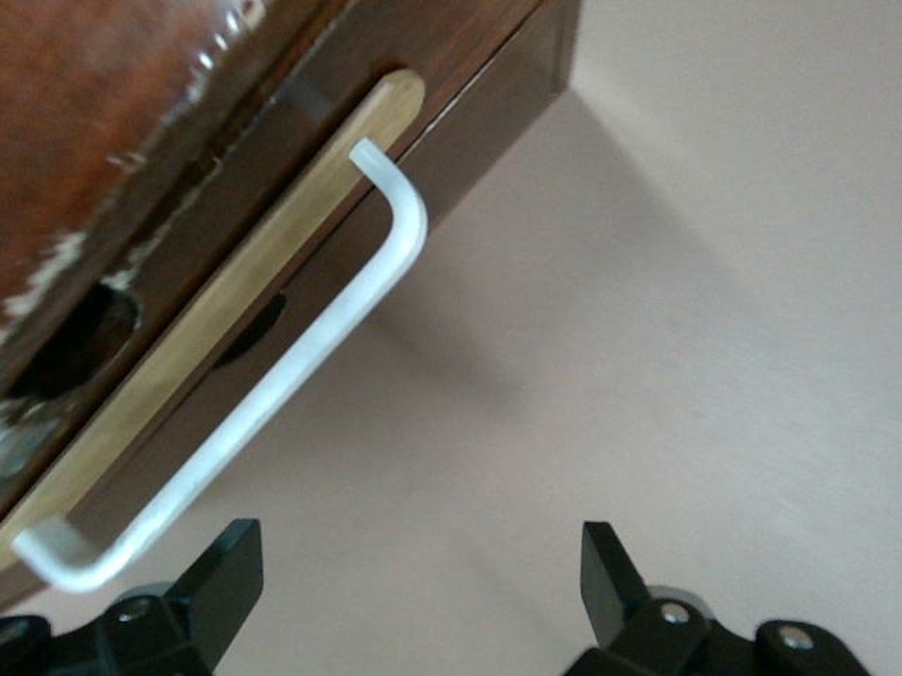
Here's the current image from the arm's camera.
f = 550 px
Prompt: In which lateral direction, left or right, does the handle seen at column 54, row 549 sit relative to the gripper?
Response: left

